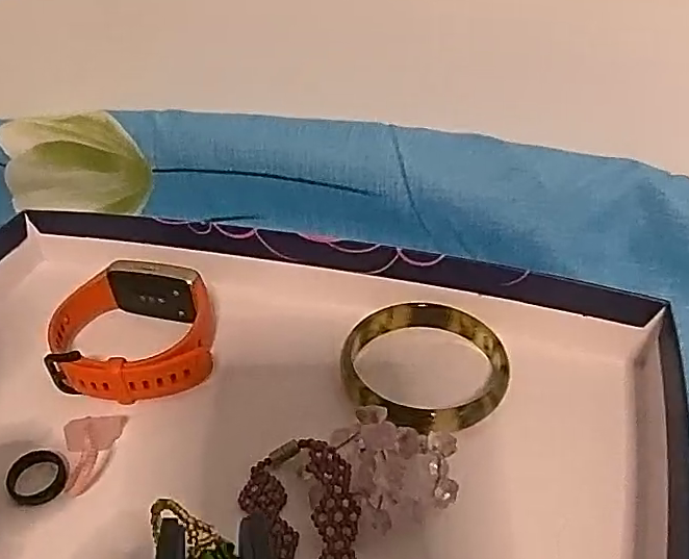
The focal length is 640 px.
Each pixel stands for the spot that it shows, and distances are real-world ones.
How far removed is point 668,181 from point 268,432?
0.719 ft

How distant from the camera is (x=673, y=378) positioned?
0.196 metres

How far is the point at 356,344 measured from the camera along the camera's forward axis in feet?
0.778

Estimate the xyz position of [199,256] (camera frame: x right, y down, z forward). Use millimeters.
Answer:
(-63, -11, 276)

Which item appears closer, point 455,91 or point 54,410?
point 54,410

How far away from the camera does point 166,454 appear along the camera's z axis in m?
0.204

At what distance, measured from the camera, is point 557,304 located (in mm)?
236

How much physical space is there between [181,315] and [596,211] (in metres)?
0.195

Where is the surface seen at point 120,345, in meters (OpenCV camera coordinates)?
(-0.091, 0.026, 0.249)

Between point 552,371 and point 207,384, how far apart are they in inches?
5.15

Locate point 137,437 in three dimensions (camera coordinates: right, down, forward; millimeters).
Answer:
(-72, 55, 209)

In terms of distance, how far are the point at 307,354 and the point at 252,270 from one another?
0.049m

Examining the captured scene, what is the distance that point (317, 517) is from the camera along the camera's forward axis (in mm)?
177

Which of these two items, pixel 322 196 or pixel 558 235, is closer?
pixel 558 235

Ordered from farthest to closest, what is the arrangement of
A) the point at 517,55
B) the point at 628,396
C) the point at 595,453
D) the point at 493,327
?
the point at 517,55 > the point at 493,327 > the point at 628,396 > the point at 595,453

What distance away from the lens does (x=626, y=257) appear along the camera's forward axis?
0.939 ft

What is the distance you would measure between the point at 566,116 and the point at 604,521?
188 mm

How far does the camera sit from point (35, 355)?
247mm

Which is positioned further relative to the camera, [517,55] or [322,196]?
[322,196]

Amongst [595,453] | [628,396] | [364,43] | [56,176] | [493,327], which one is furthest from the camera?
[56,176]

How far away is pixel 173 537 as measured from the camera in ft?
0.345

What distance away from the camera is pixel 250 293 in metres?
0.271
